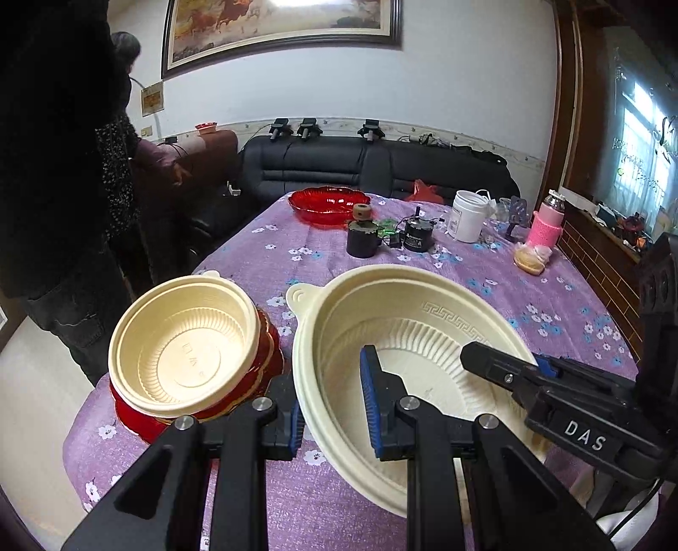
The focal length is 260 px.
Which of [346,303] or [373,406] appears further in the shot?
[346,303]

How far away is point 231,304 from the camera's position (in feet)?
0.75

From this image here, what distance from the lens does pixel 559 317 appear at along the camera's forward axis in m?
0.36

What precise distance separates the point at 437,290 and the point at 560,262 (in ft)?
2.08

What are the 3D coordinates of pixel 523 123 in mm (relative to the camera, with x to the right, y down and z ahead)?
(1322, -1146, 1211)

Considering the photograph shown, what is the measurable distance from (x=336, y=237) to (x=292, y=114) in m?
1.46

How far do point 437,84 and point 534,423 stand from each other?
186.8cm

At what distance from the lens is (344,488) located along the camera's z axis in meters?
0.18

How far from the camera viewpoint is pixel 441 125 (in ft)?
4.54

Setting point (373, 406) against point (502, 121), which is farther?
point (502, 121)

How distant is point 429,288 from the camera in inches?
6.29

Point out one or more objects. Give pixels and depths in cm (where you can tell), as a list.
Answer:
- black sofa (381, 165): 138.9 cm
- table (296, 254): 47.7 cm
- red glass bowl (326, 206)
- white jar (468, 216): 52.1 cm
- black motor (418, 237): 49.5 cm
- pink bottle (546, 224): 45.5 cm

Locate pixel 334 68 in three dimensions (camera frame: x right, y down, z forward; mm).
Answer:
(-14, -1418, 1260)

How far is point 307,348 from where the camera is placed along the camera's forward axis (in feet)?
0.31

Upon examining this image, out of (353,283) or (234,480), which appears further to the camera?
(353,283)

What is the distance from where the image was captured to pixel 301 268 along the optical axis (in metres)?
0.44

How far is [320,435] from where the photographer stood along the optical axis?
0.07 meters

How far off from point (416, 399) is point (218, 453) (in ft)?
0.22
